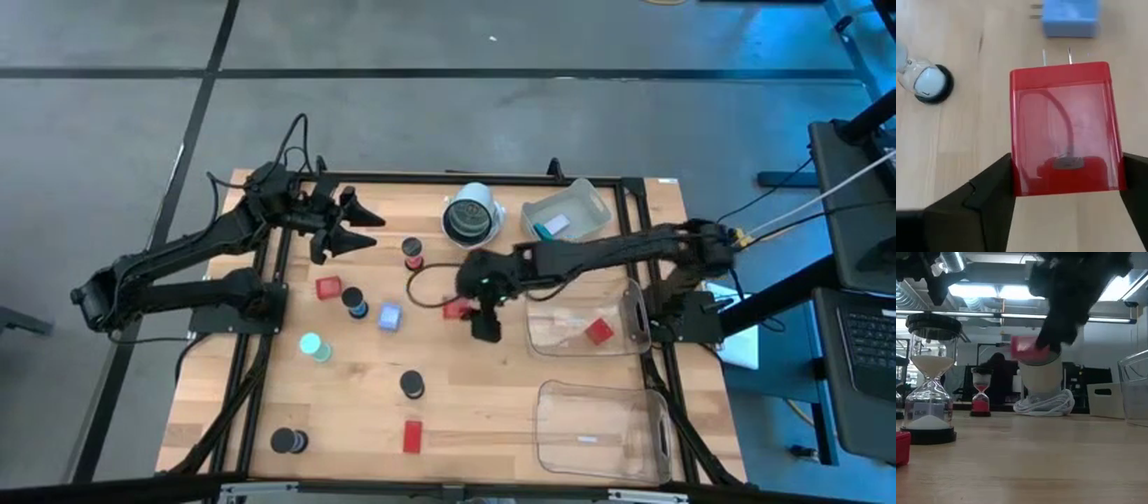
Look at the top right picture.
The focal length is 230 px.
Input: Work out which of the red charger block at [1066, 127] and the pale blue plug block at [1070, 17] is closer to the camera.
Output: red charger block
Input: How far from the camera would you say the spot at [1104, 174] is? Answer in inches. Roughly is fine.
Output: 3
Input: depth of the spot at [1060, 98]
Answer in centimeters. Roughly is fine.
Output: 9
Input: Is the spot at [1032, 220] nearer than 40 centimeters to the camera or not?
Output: Yes
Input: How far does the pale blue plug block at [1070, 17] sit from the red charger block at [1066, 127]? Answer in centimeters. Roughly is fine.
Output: 17
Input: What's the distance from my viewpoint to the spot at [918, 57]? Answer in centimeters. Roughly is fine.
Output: 29
